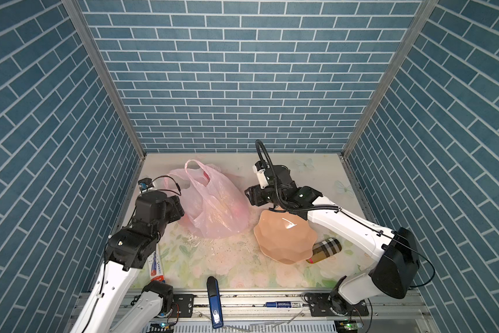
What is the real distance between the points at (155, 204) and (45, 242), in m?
0.42
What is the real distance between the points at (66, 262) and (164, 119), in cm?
71.4
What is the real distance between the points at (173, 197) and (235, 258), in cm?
40.2
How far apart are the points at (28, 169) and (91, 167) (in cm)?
25.8
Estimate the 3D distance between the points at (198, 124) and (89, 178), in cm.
54.2
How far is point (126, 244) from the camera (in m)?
0.45
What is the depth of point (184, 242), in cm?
90.3
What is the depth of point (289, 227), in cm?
92.7
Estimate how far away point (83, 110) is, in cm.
79.7
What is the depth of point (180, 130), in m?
1.15
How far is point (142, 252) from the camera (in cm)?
44.8
